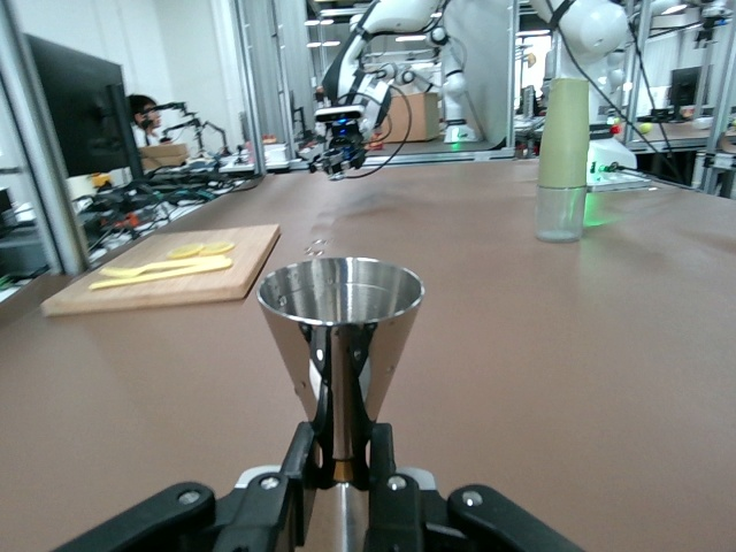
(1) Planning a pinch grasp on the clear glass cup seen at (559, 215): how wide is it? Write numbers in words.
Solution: seven centimetres
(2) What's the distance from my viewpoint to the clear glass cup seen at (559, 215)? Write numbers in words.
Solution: sixty-six centimetres
